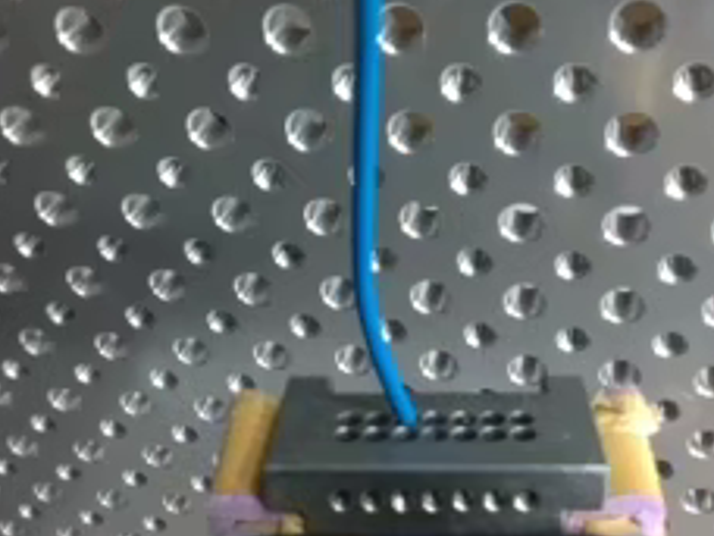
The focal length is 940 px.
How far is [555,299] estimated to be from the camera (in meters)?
0.191

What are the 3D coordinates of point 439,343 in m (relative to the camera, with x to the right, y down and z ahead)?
(0.018, 0.017, 0.206)

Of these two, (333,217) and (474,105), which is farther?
(333,217)

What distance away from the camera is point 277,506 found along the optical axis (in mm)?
113

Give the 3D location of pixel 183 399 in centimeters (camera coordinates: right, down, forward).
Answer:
(-4.3, 3.3, 23.8)

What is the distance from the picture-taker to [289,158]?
0.184 m

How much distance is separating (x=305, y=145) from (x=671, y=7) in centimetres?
7.1

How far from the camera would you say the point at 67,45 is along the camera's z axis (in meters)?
0.181

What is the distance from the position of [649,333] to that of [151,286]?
110mm

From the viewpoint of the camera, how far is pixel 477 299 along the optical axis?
19.5 centimetres

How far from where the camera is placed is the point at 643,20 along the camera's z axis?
15.4cm

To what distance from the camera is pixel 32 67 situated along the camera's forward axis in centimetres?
18.5

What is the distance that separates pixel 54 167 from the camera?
20.0 cm

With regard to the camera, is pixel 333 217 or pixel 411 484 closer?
pixel 411 484

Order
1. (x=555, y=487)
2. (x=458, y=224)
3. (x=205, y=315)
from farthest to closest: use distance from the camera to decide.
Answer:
(x=205, y=315)
(x=458, y=224)
(x=555, y=487)

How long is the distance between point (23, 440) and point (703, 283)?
0.187 m

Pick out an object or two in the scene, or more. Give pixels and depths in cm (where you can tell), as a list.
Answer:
- blue cable [371, 155]
- black connector [436, 449]: 11.3 cm

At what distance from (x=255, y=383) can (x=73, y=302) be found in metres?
0.046
